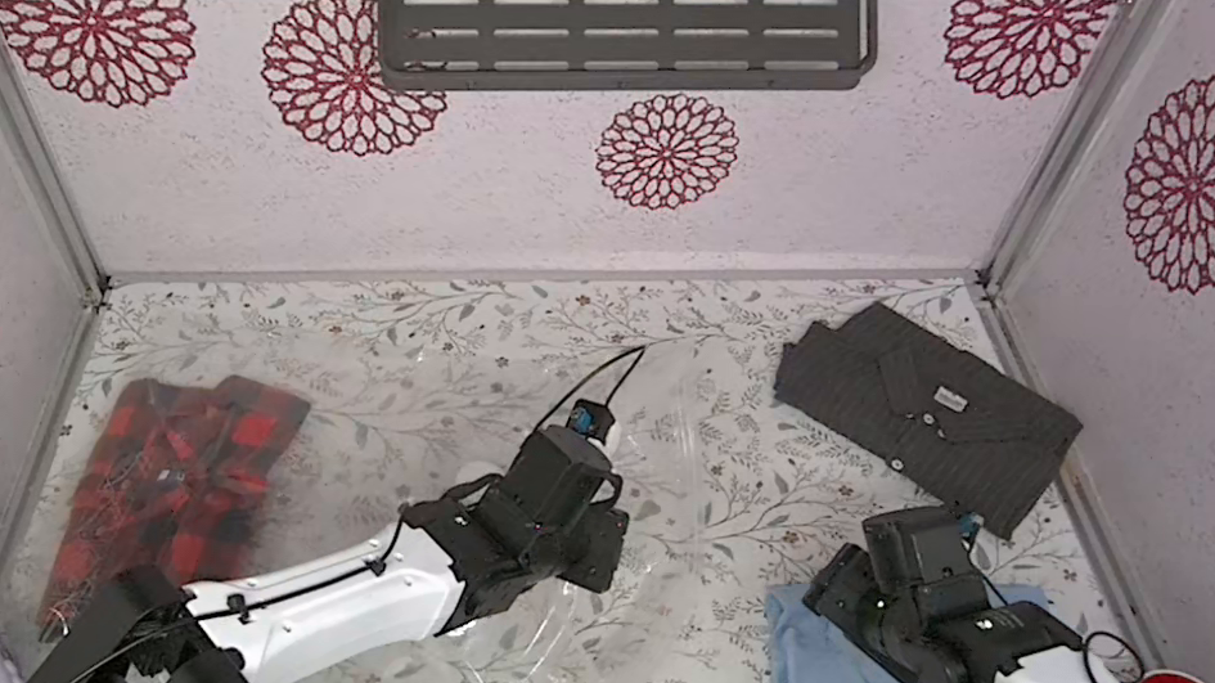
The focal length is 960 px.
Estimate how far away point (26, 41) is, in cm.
101.5
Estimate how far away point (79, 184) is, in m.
1.159
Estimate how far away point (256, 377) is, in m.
1.138
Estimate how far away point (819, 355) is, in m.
1.143
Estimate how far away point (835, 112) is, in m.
1.106
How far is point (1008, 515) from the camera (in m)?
0.993
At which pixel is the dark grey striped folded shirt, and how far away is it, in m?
(908, 395), 1.093 m
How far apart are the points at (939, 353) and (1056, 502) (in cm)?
21.6
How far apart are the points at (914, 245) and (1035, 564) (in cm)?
45.7
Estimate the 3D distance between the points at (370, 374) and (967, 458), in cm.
67.4
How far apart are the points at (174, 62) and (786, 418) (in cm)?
78.8
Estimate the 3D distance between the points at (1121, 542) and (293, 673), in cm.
93.9
